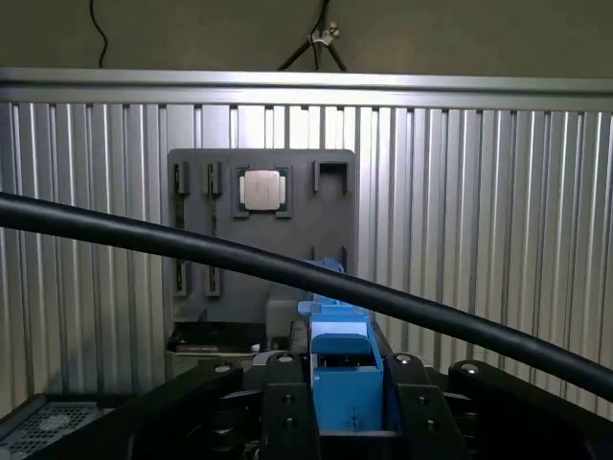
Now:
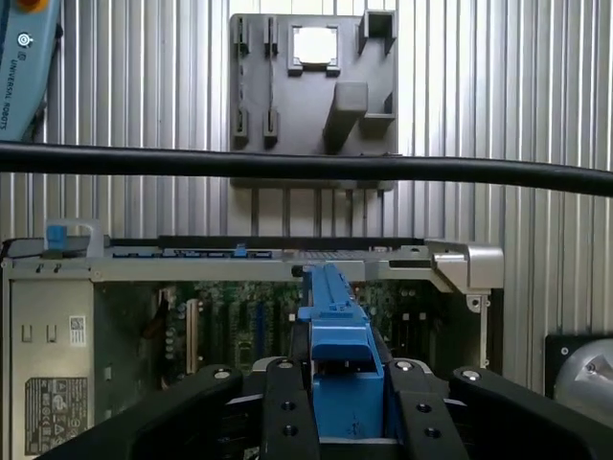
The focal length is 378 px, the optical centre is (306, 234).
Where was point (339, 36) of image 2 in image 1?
[289, 180]
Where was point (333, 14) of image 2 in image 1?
[284, 148]
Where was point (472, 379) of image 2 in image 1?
on the gripper
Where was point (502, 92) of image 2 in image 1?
[472, 232]
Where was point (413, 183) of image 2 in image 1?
hidden
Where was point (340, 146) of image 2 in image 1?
hidden
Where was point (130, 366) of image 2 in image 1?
out of view
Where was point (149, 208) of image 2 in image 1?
[86, 361]
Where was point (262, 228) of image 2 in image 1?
hidden
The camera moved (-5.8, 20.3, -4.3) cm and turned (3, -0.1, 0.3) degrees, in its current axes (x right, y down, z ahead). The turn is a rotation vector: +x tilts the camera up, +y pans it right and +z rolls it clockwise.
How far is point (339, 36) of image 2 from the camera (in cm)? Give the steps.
Same point in image 1: (289, 180)
Lens distortion: small
With the camera's turn undone = (289, 180) rotated by (-3, 0.1, -0.3) degrees = (290, 200)
Shift in y = 200 - 36 = 164 px
Pixels from centre = 200 - 234 = -34 px
Depth = (focal length * move down - pixels from centre * move ahead) / shift = (378 * 20.3 - (-34) * (-4.3)) / 164 = (7673.4 - 146.2) / 164 = 7527.2 / 164 = 45.9 cm
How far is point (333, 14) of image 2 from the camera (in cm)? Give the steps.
Same point in image 1: (284, 148)
Lens distortion: small
With the camera's turn undone = (284, 148) rotated by (-3, 0.1, -0.3) degrees = (284, 169)
Shift in y = 169 - 14 = 155 px
Pixels from centre = 169 - 234 = -65 px
Depth = (focal length * move down - pixels from centre * move ahead) / shift = (378 * 20.3 - (-65) * (-4.3)) / 155 = (7673.4 - 279.5) / 155 = 7393.9 / 155 = 47.7 cm
